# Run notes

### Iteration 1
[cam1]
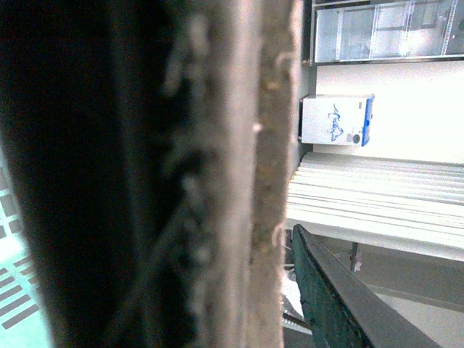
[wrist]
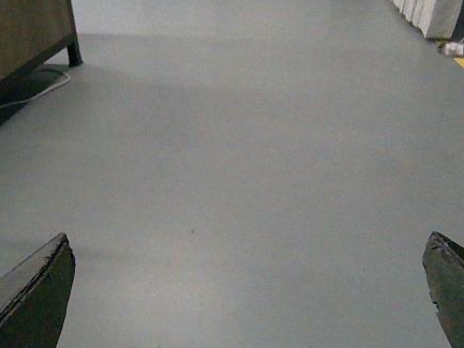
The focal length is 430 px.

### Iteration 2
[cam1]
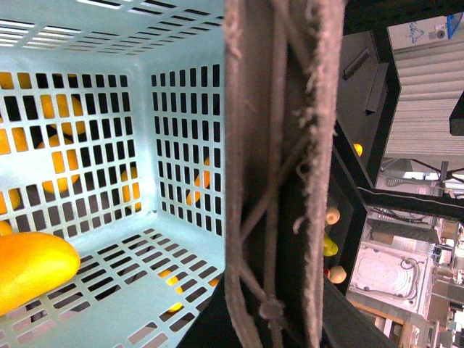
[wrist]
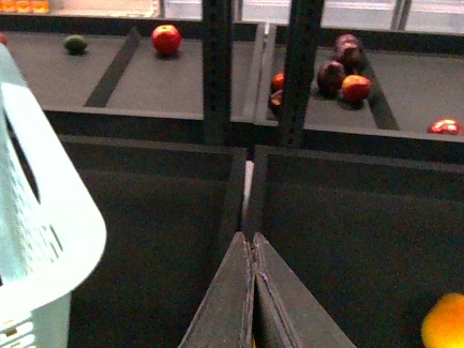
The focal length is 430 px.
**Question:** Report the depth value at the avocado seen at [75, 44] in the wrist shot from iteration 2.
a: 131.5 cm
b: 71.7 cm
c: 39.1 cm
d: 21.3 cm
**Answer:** a

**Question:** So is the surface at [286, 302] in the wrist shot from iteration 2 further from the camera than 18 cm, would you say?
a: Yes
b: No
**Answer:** b

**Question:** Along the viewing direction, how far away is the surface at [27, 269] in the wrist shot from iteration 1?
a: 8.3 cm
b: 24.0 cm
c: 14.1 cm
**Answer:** a

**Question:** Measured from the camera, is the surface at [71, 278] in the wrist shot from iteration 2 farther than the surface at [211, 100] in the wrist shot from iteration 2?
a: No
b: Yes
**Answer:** a

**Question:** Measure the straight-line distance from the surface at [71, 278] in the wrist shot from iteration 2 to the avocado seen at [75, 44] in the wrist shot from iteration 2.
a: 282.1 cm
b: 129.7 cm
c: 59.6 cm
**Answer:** b

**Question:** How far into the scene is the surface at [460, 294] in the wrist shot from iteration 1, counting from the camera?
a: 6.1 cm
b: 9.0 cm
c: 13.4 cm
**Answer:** b

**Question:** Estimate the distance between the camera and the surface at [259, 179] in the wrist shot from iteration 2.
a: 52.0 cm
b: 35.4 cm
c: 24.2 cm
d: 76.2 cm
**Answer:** d

